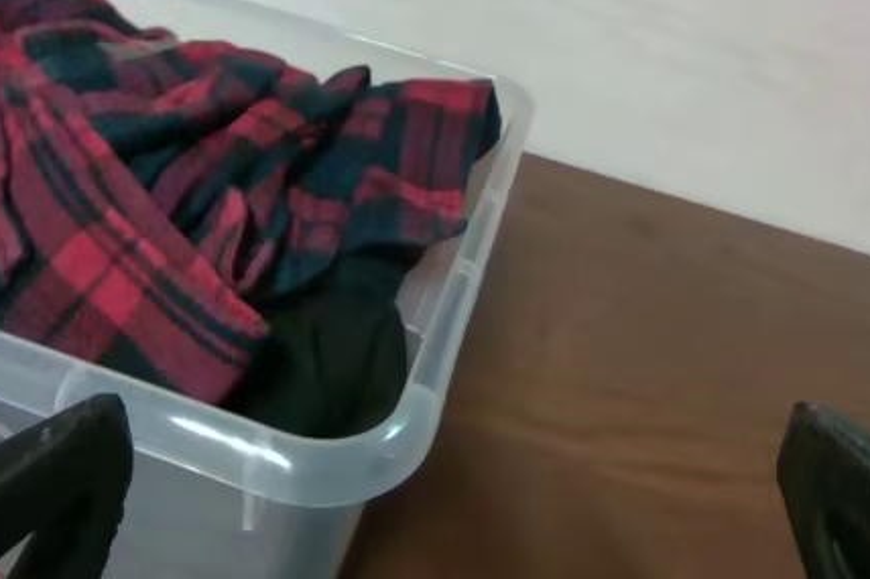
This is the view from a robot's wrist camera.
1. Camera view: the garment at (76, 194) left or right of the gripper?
Left
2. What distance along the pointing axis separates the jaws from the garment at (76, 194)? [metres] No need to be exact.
0.11 metres
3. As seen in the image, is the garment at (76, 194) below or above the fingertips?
Above
